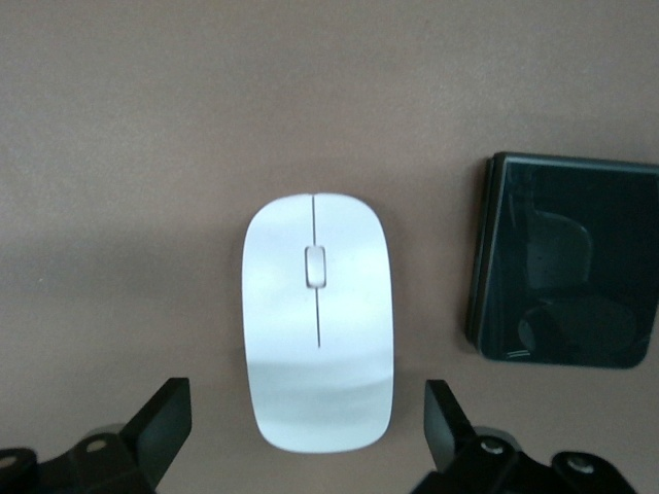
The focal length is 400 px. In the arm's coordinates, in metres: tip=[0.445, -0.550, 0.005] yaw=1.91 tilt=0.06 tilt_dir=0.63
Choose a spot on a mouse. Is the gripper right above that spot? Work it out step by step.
Mouse: at (316, 273)
Spot straight below the gripper: (307, 402)
Error right in the picture ≈ 0.005 m
Error up in the picture ≈ 0.057 m
Picture right, in the arm's axes = (cos(yaw), sin(yaw)) = (cos(1.91), sin(1.91)) = (-0.333, 0.943)
Picture up, in the arm's axes = (-sin(yaw), cos(yaw)) = (-0.943, -0.333)
Move = error right × picture right + error up × picture up = 0.005 × (-0.333, 0.943) + 0.057 × (-0.943, -0.333) = (-0.055, -0.014) m
Target = tip + move = (0.445, -0.550) + (-0.055, -0.014) = (0.390, -0.564) m
Distance to move = √((-0.055)² + (-0.014)²) = 0.057 m
Lined up (within 0.02 m)? 0.057 ≥ 0.02, so no
